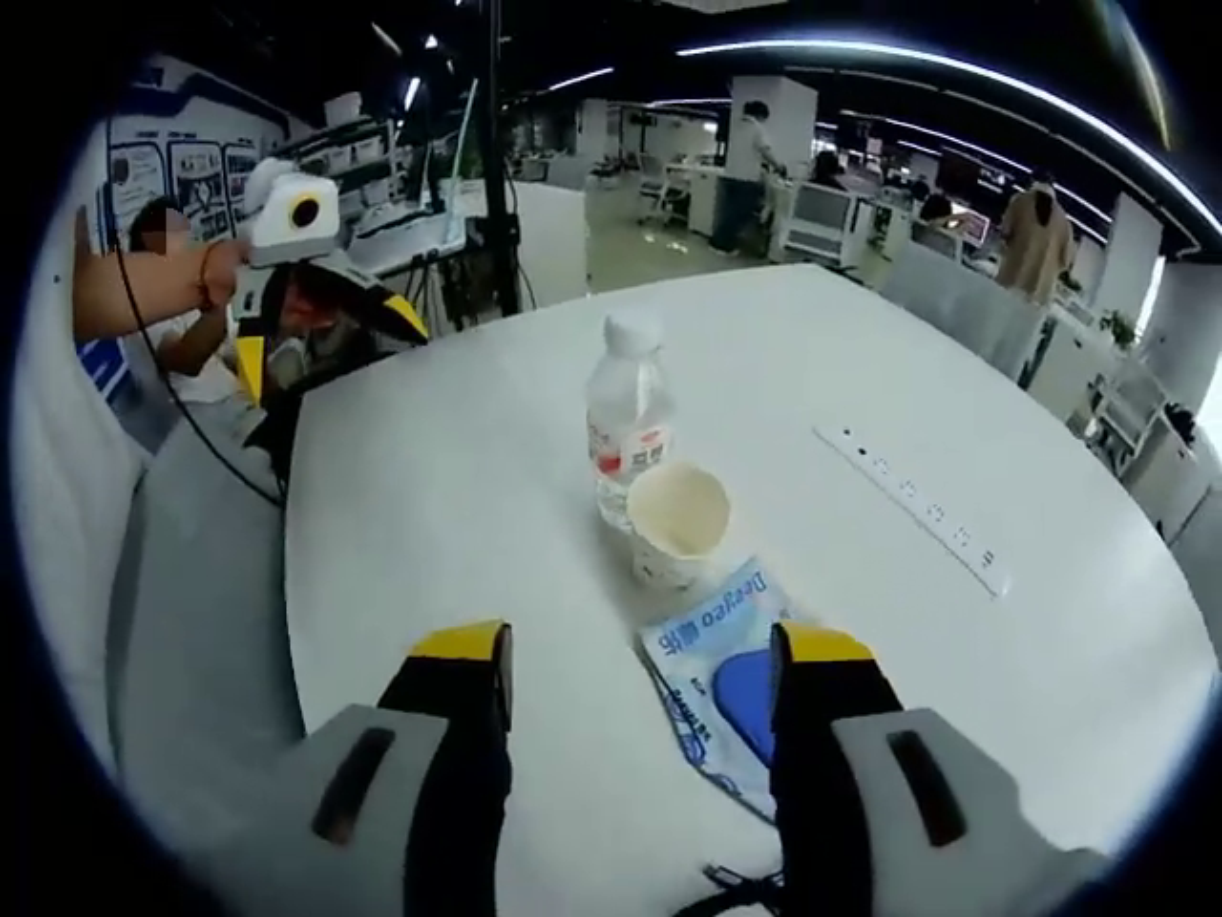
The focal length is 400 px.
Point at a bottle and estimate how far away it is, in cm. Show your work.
Location: (631, 405)
Endpoints: (589, 421), (671, 421)
Span in pixels = 671 − 589 = 82 px
Physical span ≈ 5.3 cm
Depth = focal length × physical span ÷ span in pixels = 400 × 5.3 ÷ 82 = 25.9 cm
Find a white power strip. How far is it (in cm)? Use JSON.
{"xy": [965, 543], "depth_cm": 30.4}
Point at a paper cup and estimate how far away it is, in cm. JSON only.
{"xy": [676, 501], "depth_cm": 26.7}
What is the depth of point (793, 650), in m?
0.088
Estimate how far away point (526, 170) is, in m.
4.021
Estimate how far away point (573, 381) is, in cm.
48.6
